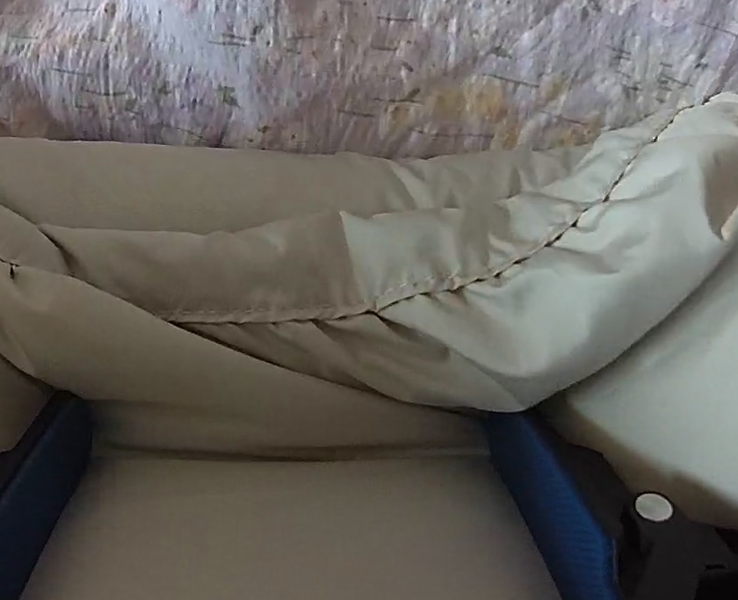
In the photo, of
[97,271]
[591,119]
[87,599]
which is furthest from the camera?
[591,119]

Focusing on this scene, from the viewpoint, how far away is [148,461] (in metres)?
0.10

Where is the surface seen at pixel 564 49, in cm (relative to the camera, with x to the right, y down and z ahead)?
(4.8, -5.8, 11.3)

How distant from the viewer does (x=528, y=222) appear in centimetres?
10.6

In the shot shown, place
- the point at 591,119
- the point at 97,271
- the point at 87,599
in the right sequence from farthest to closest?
1. the point at 591,119
2. the point at 97,271
3. the point at 87,599

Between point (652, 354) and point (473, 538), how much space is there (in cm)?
4.9

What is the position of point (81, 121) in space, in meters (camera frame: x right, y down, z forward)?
(-0.073, -0.045, 0.119)

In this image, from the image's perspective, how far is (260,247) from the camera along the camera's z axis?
0.317 ft

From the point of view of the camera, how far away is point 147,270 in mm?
92

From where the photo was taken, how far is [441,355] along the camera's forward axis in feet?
0.32

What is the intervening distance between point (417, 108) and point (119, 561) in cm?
11.4

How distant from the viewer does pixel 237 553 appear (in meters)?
0.09

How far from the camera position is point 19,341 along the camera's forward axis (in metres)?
0.08

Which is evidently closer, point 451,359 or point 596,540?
point 596,540

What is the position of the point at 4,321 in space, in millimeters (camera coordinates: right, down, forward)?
(-65, 5, 82)

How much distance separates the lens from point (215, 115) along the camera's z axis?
12.0 centimetres

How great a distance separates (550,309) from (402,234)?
3.2 centimetres

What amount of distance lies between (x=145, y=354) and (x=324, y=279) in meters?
0.04

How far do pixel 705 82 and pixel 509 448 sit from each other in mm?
104

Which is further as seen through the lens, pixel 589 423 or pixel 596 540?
pixel 589 423

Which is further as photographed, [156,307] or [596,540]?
[156,307]

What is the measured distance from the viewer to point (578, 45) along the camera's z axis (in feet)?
0.37

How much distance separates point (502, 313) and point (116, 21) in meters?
0.11
